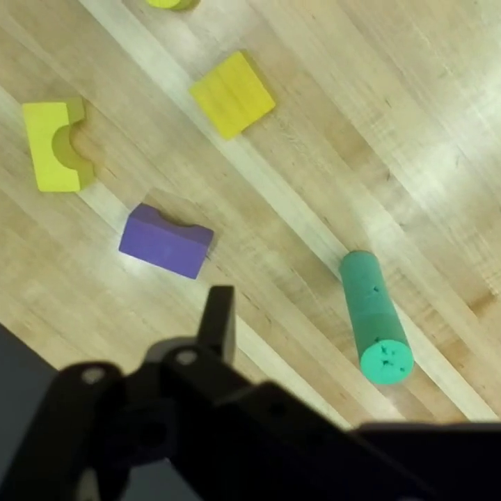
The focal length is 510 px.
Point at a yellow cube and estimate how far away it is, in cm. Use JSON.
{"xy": [233, 95], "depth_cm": 39.7}
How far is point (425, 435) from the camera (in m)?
0.093
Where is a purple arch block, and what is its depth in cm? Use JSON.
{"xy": [166, 241], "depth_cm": 45.9}
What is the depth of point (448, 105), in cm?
44.2
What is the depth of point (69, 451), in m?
0.085
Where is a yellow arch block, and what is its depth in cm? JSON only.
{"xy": [49, 145], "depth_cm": 43.0}
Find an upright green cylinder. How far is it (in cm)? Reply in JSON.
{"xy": [372, 299], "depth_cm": 40.9}
